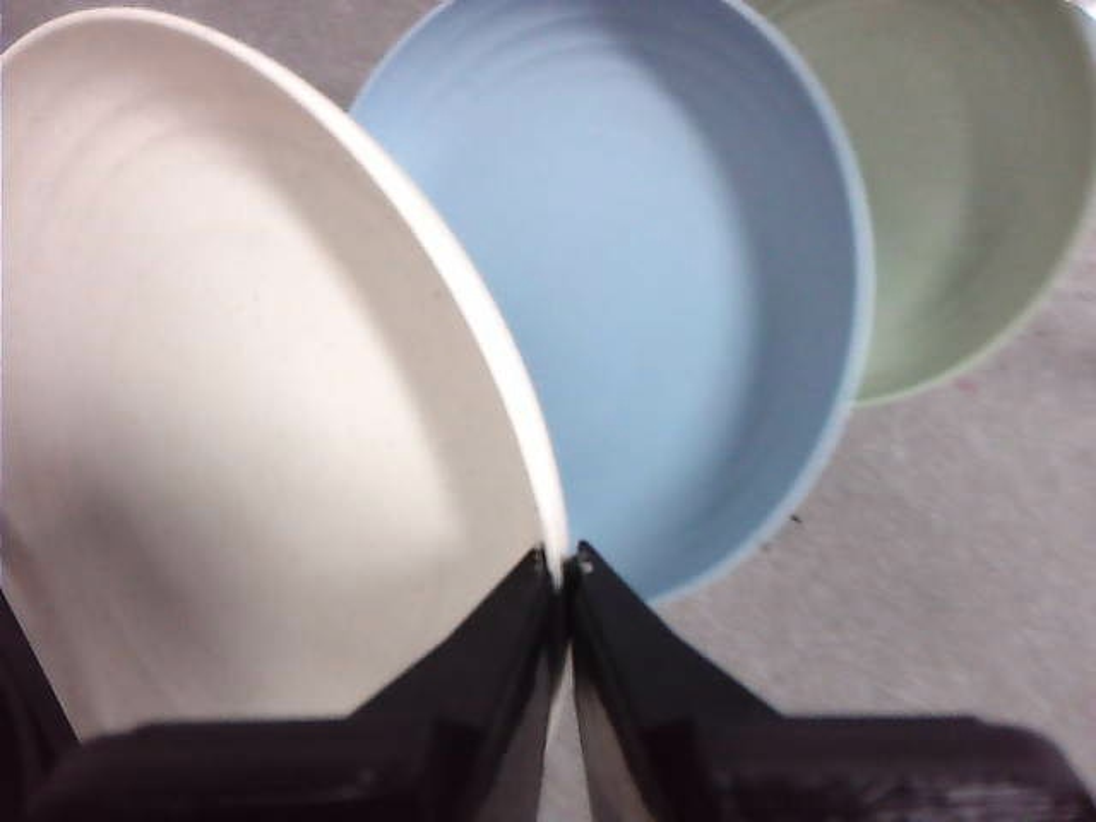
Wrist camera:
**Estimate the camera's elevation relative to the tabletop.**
29.0 cm

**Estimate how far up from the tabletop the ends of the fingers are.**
16.9 cm

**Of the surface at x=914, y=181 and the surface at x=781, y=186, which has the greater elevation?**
the surface at x=781, y=186

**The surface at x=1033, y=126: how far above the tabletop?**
15.6 cm

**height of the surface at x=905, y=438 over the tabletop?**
0.0 cm

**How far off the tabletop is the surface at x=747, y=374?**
12.6 cm

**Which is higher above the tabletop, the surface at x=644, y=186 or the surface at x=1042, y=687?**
the surface at x=644, y=186

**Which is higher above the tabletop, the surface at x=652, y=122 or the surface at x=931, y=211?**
the surface at x=652, y=122

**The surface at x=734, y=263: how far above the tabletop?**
14.1 cm

